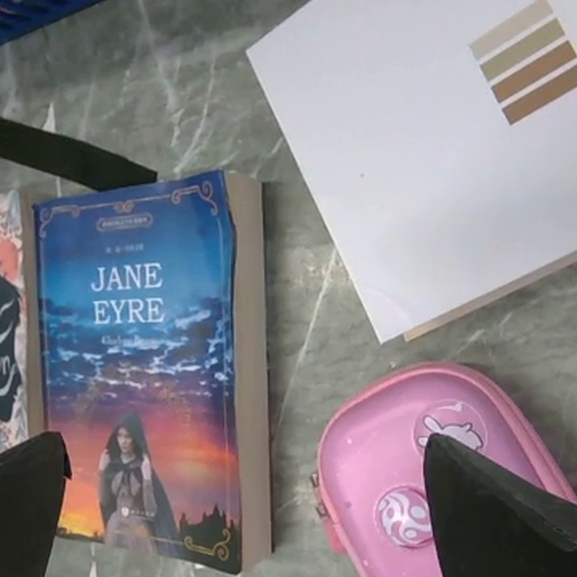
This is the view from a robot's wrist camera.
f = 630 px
Prompt: Quick one: depth of the pink pencil case @ <374, 508>? Measure in cm. No need to be exact. Write numbers in words.
Response: Twenty-nine centimetres.

Prompt: Along its longest axis, how long is the blue book @ <149, 311>? Measure in cm. No need to be exact. Write numbers in words.
Response: Twenty-one centimetres.

Prompt: Using depth, how far is the pink pencil case @ <374, 508> from the blue book @ <149, 311>? Measure in cm. No need to be exact. Write numbers in words.
Response: Sixteen centimetres.

